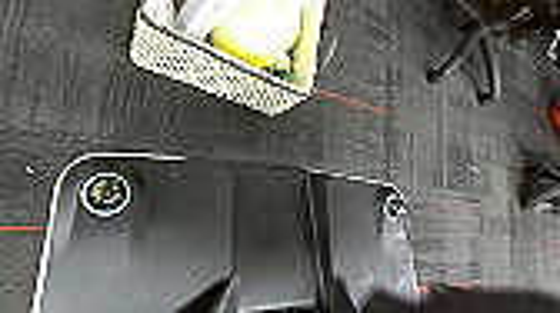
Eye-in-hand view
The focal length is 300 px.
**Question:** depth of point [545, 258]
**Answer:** ~1627 millimetres

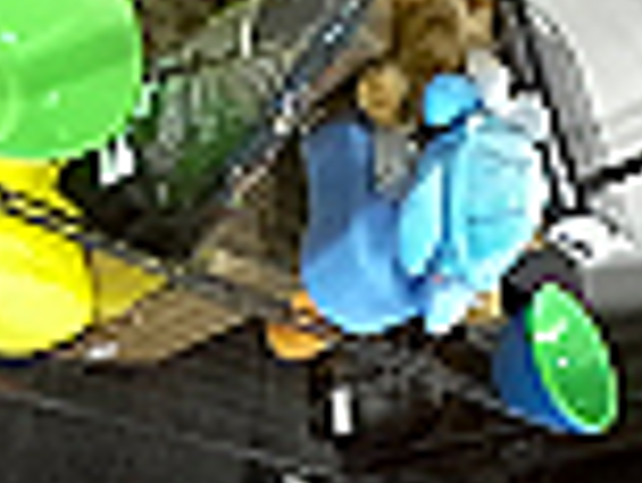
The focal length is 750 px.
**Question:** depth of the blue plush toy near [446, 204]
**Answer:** ~593 millimetres

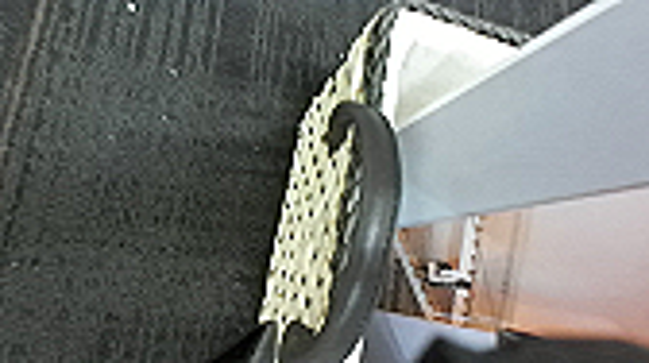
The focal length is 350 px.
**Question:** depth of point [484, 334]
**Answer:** ~162 millimetres

